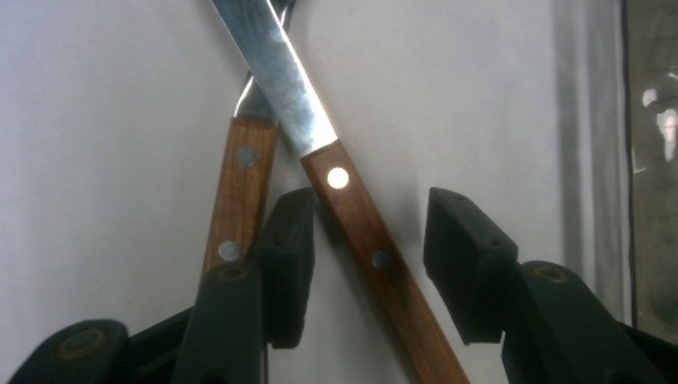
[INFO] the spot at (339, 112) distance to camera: 0.11m
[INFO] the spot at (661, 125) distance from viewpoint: 0.11m
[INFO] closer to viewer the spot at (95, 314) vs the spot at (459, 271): the spot at (459, 271)
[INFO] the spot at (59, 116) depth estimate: 0.10m
